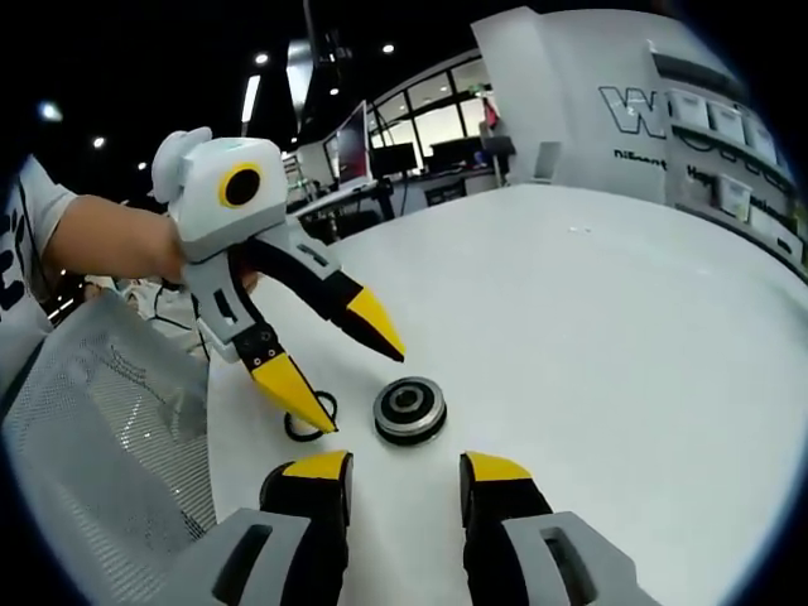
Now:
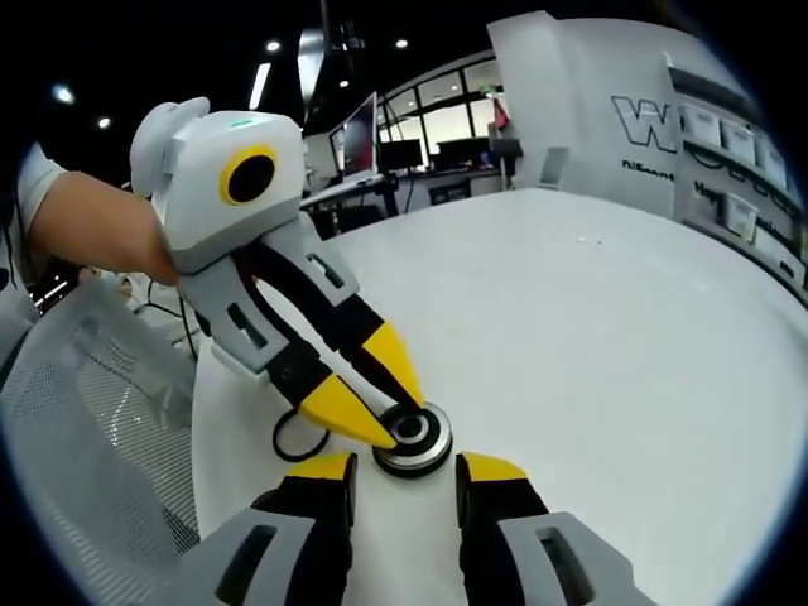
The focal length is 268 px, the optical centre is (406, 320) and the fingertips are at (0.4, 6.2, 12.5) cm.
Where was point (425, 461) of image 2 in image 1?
[420, 427]
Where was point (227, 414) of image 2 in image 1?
[241, 409]
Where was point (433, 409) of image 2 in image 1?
[428, 383]
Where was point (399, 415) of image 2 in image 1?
[397, 388]
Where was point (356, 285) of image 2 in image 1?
[338, 264]
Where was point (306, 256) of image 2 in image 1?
[296, 246]
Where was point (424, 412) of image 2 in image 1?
[419, 385]
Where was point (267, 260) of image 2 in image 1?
[261, 253]
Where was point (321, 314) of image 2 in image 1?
[311, 289]
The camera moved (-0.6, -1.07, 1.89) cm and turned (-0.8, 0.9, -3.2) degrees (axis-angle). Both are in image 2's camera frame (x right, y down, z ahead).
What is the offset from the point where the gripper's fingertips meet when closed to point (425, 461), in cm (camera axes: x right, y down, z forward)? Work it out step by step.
In image 1: (420, 427)
Lens distortion: too large to triangulate
Depth ≈ 11.5 cm
Right of the camera ≈ 0.9 cm
Down from the camera ≈ 6.7 cm
From the fingertips = (right, down, depth) − fingertips = (0.9, 6.7, 11.5) − (0.4, 6.2, 12.5) = (0.5, 0.5, -1.0) cm
Would closing now pinch that exact spot? yes
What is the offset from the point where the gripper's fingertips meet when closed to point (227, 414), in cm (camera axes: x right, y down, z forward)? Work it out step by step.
In image 1: (241, 409)
Lens distortion: too large to triangulate
Depth ≈ 17.5 cm
Right of the camera ≈ -14.7 cm
Down from the camera ≈ 7.7 cm
From the fingertips = (right, down, depth) − fingertips = (-14.7, 7.7, 17.5) − (0.4, 6.2, 12.5) = (-15.1, 1.5, 5.0) cm
Would closing now pinch that exact spot? no
